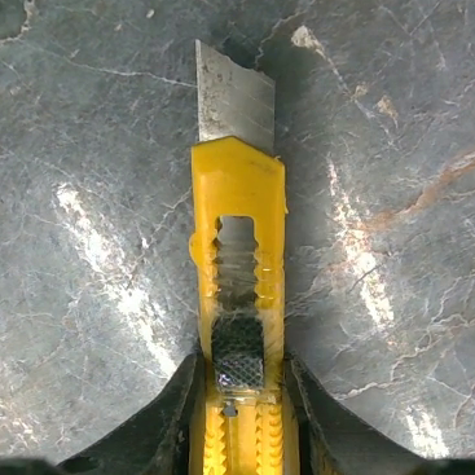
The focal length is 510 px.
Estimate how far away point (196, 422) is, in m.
0.111
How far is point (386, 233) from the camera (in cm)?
13.5
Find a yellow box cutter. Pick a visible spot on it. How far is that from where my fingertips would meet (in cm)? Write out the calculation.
Where the fingertips would meet: pixel (243, 369), depth ~ 14.9 cm
Yellow box cutter: pixel (237, 242), depth ~ 12.7 cm
Forward = object depth - fingertip depth = 12.7 - 14.9 = -2.2 cm
Right of the fingertips ~ -0.1 cm
Down from the fingertips ~ -3.4 cm
Straight-line distance = sqrt(forward**2 + right**2 + down**2) = sqrt((-2.2)**2 + (-0.1)**2 + (-3.4)**2) = 4.1 cm
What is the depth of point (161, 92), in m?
0.121
